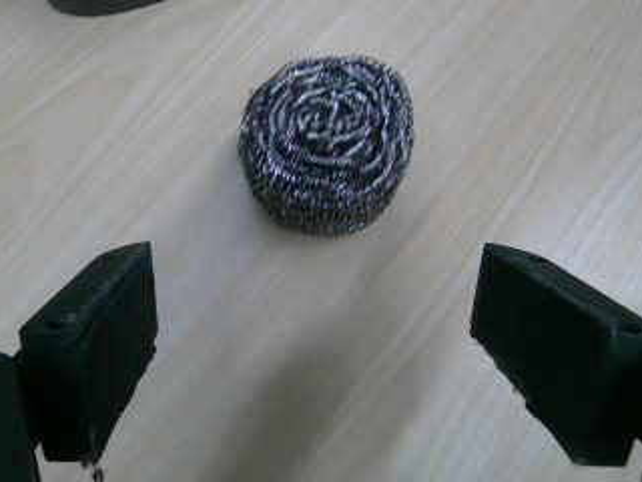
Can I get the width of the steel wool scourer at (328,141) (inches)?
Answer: It measures about 2.2 inches.
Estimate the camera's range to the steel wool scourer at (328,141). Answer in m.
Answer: It's roughly 0.130 metres from the lens.
